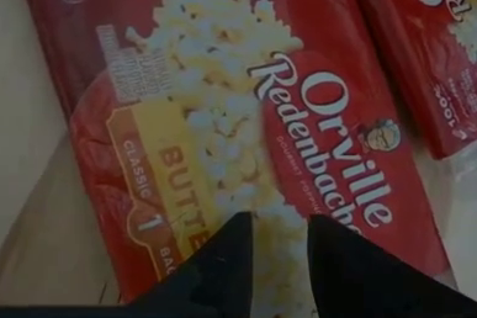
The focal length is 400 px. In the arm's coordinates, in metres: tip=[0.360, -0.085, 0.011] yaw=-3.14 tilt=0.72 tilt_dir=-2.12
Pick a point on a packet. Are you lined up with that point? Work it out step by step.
Packet: pixel (258, 173)
Spot straight below the gripper: (274, 234)
Error right in the picture: about -0.006 m
Error up in the picture: about 0.018 m
Picture right, in the arm's axes = (cos(yaw), sin(yaw)) = (cos(-3.14), sin(-3.14)) = (-1.000, -0.002)
Picture up, in the arm's axes = (-sin(yaw), cos(yaw)) = (0.002, -1.000)
Move = error right * picture right + error up * picture up = -0.006 * (-1.000, -0.002) + 0.018 * (0.002, -1.000) = (0.006, -0.018) m
New position = tip + move = (0.360, -0.085) + (0.006, -0.018) = (0.366, -0.103) m
Distance to move = sqrt(0.006^2 + (-0.018)^2) = 0.019 m
Lined up (within 0.02 m)? 0.019 < 0.02, so yes
